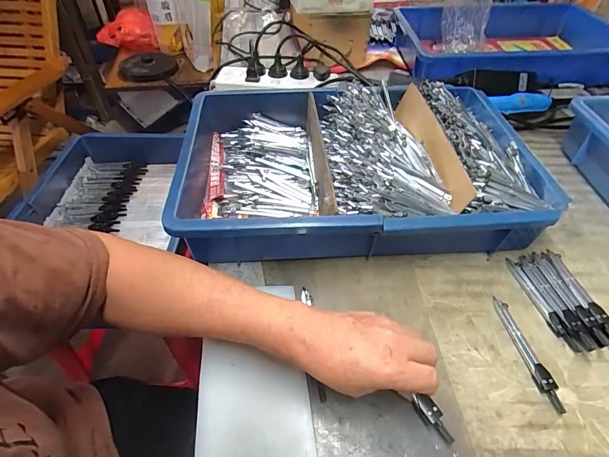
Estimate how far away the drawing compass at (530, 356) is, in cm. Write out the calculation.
Edges: (492, 296), (565, 413)
Physical size ~ 13.4 cm
Apparent size = sqrt((565 - 492)**2 + (413 - 296)**2) = 138 px
Focal length ~ 360 px
Distance from the camera = focal length * physical size / apparent size = 360 * 13.4 / 138 = 35.0 cm
